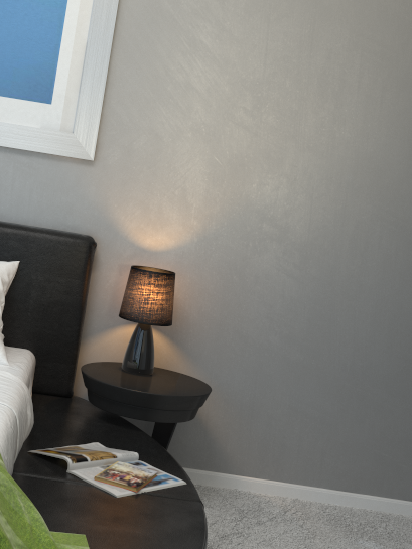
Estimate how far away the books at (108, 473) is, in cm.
270.9
